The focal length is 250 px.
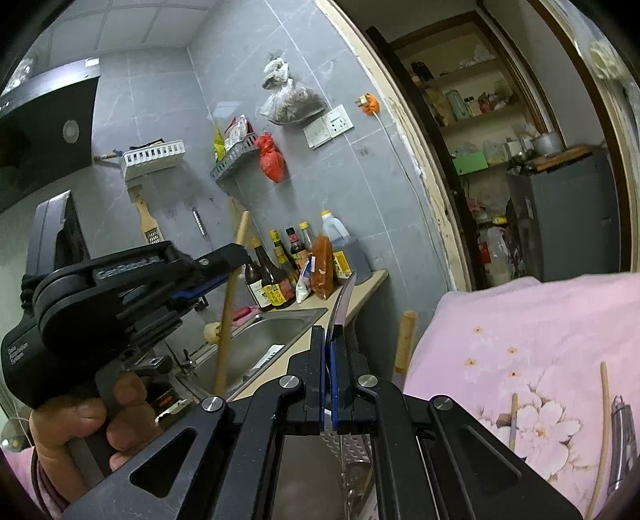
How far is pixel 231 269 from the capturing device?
0.529 feet

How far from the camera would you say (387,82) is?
53.8cm

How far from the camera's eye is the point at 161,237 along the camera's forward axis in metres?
0.759

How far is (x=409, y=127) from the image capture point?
0.577m

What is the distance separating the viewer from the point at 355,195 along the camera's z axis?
75.3 centimetres

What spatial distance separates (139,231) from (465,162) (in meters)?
1.902

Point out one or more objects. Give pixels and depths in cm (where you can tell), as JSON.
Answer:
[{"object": "perforated metal utensil holder", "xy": [356, 448]}, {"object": "wooden handle", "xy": [405, 344]}, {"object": "pink floral cloth", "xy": [520, 339], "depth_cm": 25.9}, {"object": "chopstick", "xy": [606, 431]}, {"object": "thin metal utensil handle", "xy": [343, 298]}]

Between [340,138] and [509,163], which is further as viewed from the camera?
[509,163]

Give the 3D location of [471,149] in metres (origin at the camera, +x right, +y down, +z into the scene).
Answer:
(1.137, -0.913, 1.444)

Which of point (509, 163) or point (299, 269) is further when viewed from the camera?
point (509, 163)

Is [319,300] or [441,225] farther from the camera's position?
[319,300]

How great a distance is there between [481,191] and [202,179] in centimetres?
186.9

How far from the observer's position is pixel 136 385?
0.087 m

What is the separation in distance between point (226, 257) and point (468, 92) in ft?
6.824

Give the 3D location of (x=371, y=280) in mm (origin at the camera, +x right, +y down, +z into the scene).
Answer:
(157, 33, 764)

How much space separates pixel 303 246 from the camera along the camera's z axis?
0.924 metres

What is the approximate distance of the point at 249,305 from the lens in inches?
38.84

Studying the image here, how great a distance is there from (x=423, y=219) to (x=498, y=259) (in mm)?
1014
